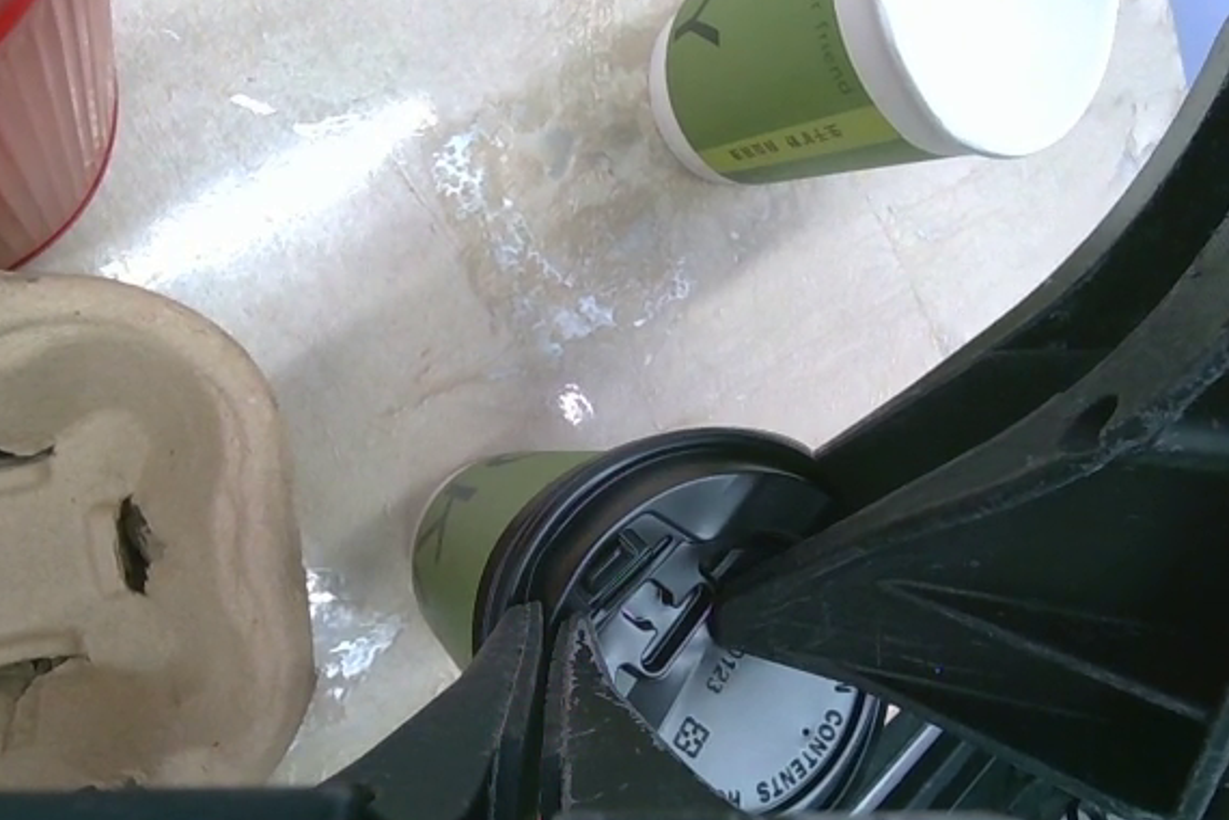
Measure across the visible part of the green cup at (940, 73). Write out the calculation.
Physical size ≈ 12.7 cm
Edge pixels: (652, 73), (1102, 73)
Apparent size = 1102 - 652 = 450 px
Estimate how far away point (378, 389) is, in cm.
24.5
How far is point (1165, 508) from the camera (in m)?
0.112
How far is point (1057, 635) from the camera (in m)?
0.128
